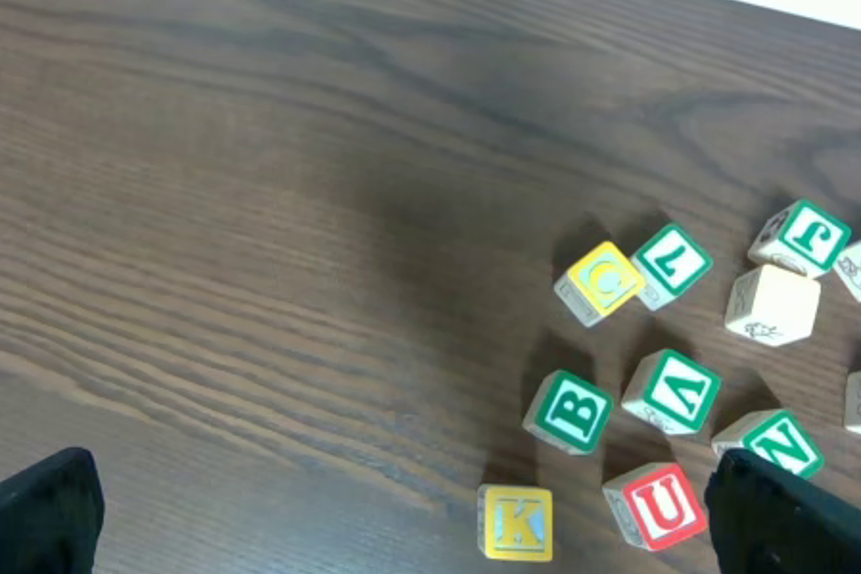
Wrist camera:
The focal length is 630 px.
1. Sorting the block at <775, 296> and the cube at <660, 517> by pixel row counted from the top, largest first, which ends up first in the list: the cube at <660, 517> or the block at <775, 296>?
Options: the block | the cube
the cube
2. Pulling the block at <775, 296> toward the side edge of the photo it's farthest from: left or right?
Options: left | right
left
